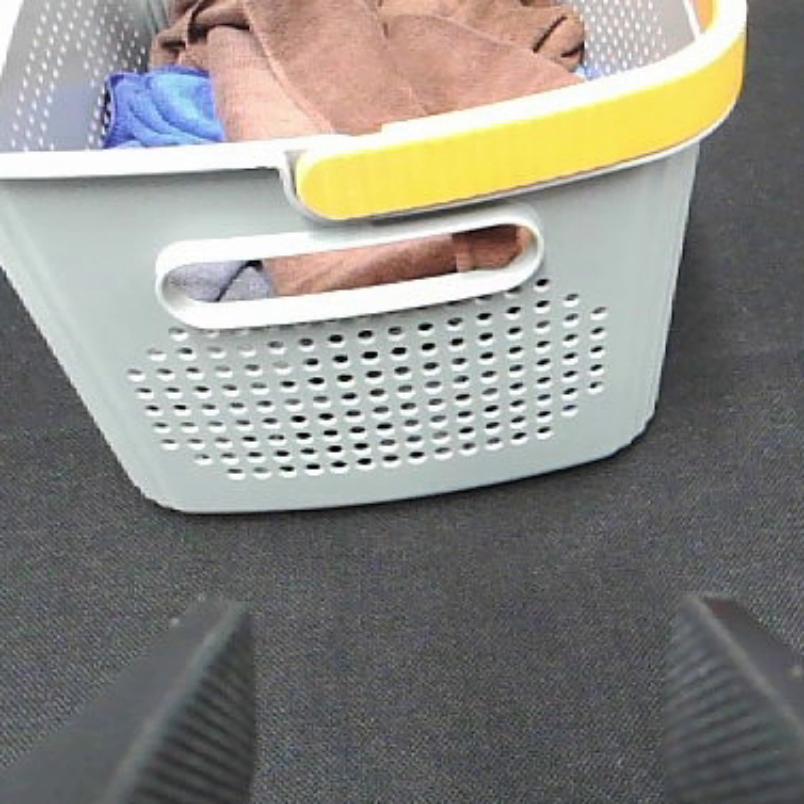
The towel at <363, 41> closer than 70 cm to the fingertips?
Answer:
yes
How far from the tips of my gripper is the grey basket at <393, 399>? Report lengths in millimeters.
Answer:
roughly 266 mm
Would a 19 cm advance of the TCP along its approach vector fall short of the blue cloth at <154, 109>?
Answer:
yes
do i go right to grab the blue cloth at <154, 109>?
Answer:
no
